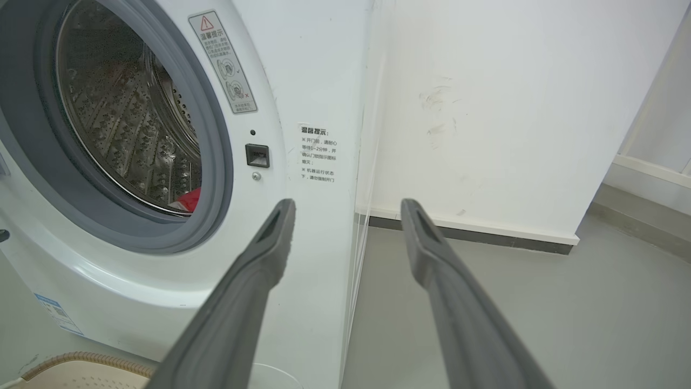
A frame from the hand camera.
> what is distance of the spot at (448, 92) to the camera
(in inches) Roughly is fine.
28 inches from the camera.
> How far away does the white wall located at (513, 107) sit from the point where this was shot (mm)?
699 millimetres from the camera.
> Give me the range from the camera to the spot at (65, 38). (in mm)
Somewhere near 335 millimetres.
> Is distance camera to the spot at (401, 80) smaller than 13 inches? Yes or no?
no
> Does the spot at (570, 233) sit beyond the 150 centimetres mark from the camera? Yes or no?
no
